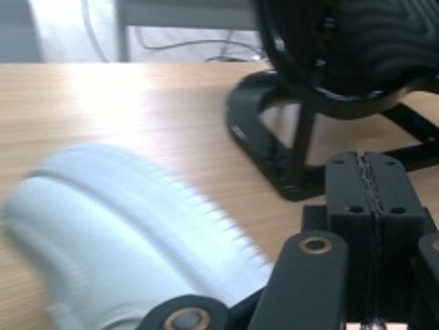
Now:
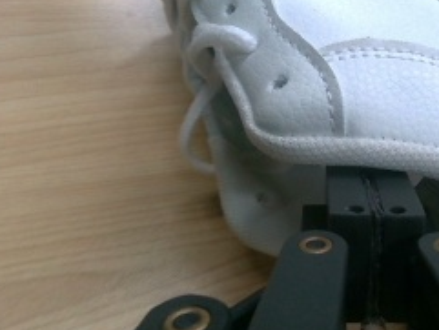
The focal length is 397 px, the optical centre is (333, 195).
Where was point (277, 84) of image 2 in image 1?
out of view
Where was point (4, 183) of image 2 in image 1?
out of view
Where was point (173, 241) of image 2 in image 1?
out of view
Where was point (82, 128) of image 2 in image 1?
out of view
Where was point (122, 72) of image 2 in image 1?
out of view
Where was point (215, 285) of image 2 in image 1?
out of view
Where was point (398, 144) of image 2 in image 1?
out of view
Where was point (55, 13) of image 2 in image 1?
out of view
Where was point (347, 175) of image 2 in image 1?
moved
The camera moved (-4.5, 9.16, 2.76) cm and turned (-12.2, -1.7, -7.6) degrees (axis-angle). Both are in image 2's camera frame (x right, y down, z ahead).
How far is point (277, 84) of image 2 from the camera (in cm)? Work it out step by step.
In image 1: out of view, so can't triangulate
Estimated depth ≈ 10.9 cm
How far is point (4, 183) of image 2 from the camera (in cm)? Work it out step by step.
In image 1: out of view, so can't triangulate
Estimated depth ≈ 13.1 cm
